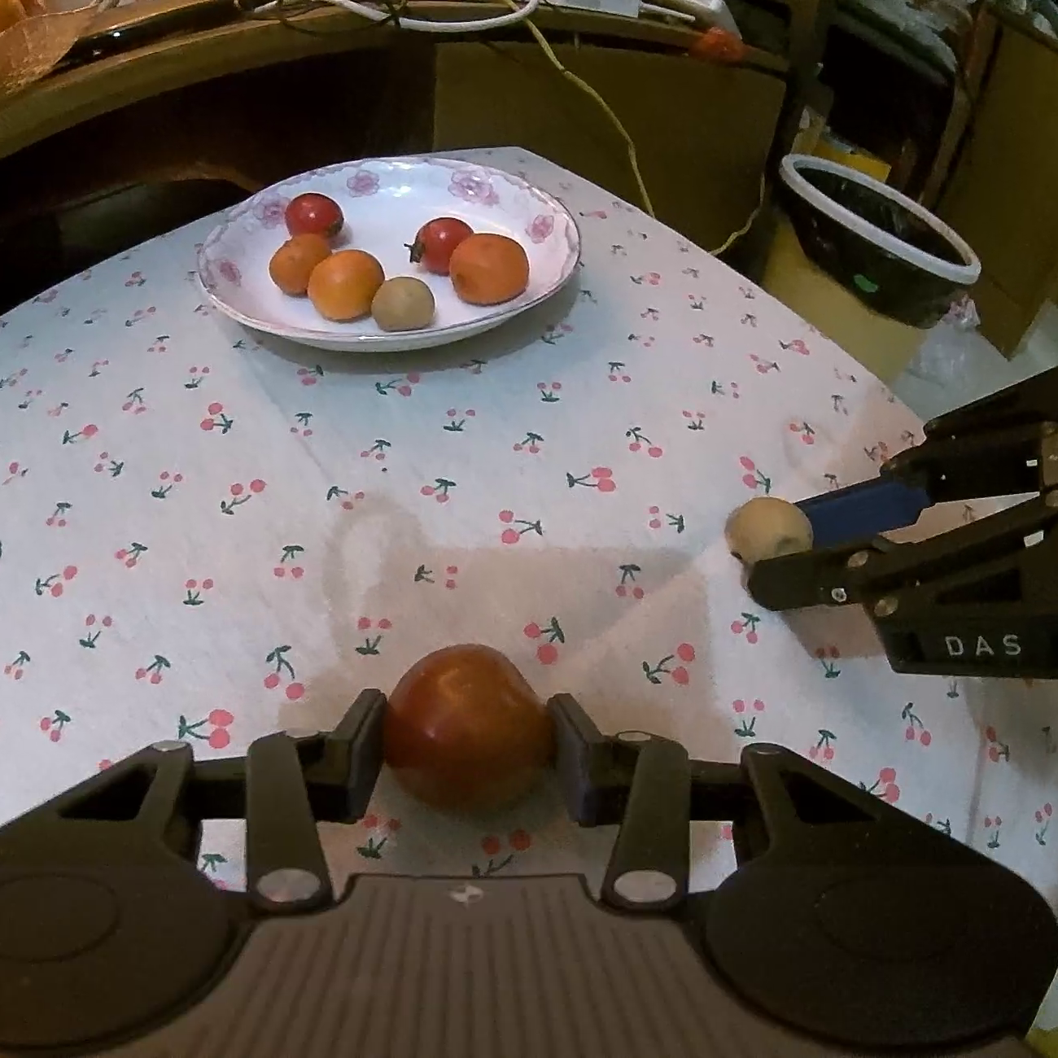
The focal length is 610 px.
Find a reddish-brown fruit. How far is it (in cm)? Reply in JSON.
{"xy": [465, 723], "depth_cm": 13.2}
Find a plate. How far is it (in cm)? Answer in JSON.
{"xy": [233, 276], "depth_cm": 25.2}
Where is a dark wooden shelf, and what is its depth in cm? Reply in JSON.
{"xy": [297, 73], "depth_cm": 34.7}
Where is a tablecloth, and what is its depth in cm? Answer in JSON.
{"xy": [378, 505], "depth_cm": 20.9}
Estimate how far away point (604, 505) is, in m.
0.21
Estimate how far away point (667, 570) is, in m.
0.20
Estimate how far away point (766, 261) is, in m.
0.65
